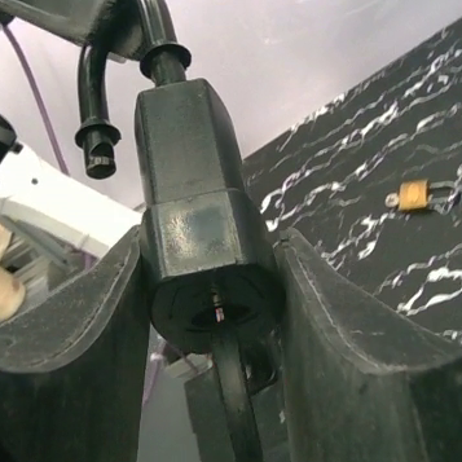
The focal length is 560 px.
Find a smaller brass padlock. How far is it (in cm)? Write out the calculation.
Location: (422, 193)
Edges: (387, 196), (454, 196)
Span in pixels = 454 − 387 = 67 px
Physical span ≈ 7.5 cm
Distance from the camera = focal length × physical span / span in pixels = 560 × 7.5 / 67 = 62.7 cm
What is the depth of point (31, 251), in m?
1.010
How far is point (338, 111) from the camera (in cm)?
82.7
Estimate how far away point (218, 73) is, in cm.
83.9
